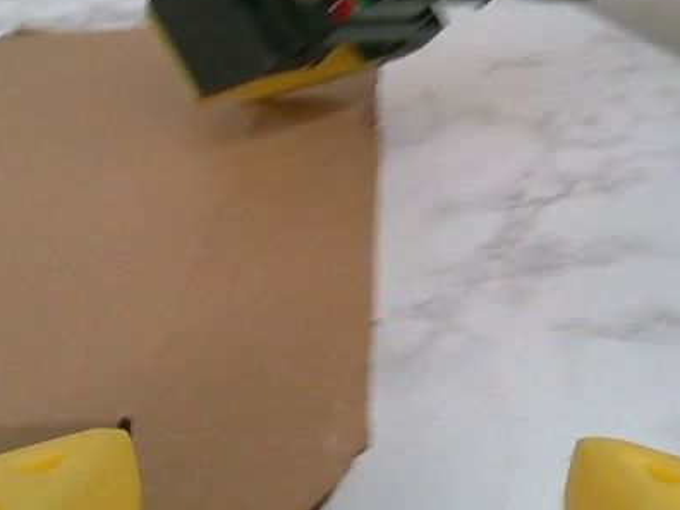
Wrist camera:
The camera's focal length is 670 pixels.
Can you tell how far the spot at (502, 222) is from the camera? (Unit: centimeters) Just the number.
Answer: 38.4
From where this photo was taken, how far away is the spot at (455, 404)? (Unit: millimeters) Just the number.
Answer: 285
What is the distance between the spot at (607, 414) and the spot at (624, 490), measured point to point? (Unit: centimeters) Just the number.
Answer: 23.4
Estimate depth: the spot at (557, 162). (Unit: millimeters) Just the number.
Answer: 442
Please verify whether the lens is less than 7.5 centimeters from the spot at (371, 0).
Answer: No.
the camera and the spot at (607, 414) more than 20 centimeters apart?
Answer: Yes.
